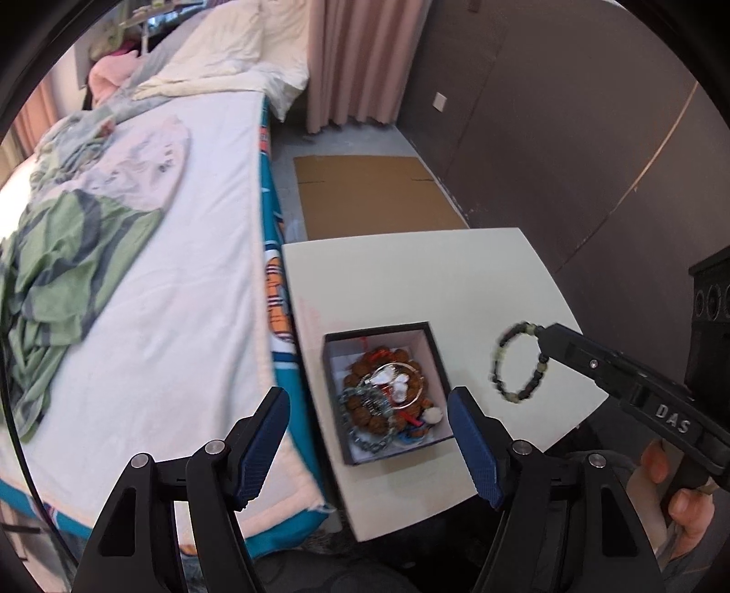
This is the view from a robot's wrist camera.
> Please determine how far apart the flat cardboard sheet near 374,196 and the white table near 410,278 are. [centimeters] Digits only.
91.0
> From the camera, how far is the flat cardboard sheet near 374,196? [centimeters] Digits only.
115.1
> Estimate the distance that separates the bed near 150,283 and the dark wall near 570,137. [centimeters] Digits only.
108.0
> From where this photo was taken, how far away is the dark wall near 570,137? [centimeters] Digits only.
55.6
> How much more remote from the camera is the bed near 150,283 than the surface at 229,419? [centimeters] Digits only.
5.0
> Who's closer to the camera, the surface at 249,176 or the surface at 524,226?
surface at 249,176
> Depth ordering question: the black jewelry box near 433,346 in front of the white table near 410,278 relative to the camera?
Yes
> how far away is the surface at 436,211 from the camera in this shot
[centimeters] Digits only.
117.2
